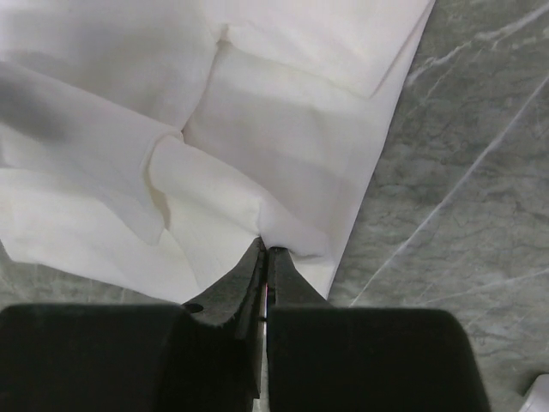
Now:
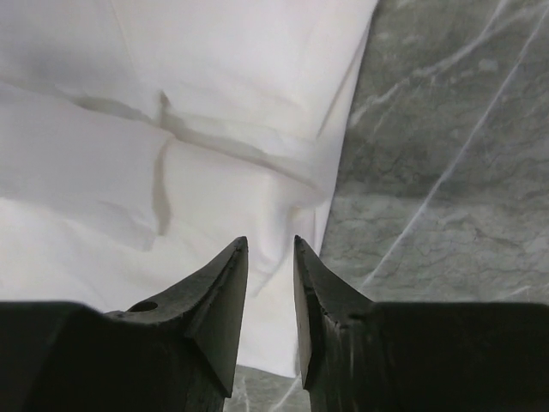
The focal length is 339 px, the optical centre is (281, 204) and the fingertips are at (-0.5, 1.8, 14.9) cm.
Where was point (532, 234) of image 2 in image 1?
out of view
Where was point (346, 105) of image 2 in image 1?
[406, 63]
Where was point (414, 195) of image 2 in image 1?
[459, 163]
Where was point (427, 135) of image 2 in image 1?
[481, 101]
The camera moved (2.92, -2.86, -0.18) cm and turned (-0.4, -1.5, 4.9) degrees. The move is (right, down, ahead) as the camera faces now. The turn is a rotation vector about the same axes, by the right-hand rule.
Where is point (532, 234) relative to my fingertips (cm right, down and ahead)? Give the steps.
Same point in image 1: out of view, so can't triangulate
Depth by eye: about 19.0 cm
Right of the camera: about 14.3 cm
Down from the camera: about 1.7 cm
From the fingertips = (right, down, depth) - fingertips = (14.3, 1.7, 19.0) - (-0.5, 1.8, 14.9) = (14.8, -0.1, 4.1) cm
Is that point where the fingertips would close? no
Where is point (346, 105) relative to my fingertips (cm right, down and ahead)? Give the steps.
Same point in image 1: (406, 63)
Lens distortion: small
Corrected for the turn = (406, 63) rotated by (0.4, 1.5, -4.9) degrees = (404, 48)
Shift in x = 404 - 346 = 58 px
Pixels from centre = 404 - 281 = 123 px
Depth = (focal length * move right - pixels from centre * move ahead) / shift = (339 * 2.92 - 123 * (-0.18)) / 58 = (989.88 - (-22.14)) / 58 = 1012.02 / 58 = 17.4 cm
Right of the camera = (x - centre x) * depth / focal length = (346 - 281) * 17.4 / 339 = 3.3 cm
Down from the camera = (y - centre y) * depth / focal length = (105 - 204) * 17.4 / 339 = -5.1 cm
From the fingertips = (right, down, depth) - fingertips = (3.3, -5.1, 17.4) - (-0.5, 1.8, 14.9) = (3.8, -6.9, 2.5) cm
Is that point where the fingertips would close? no
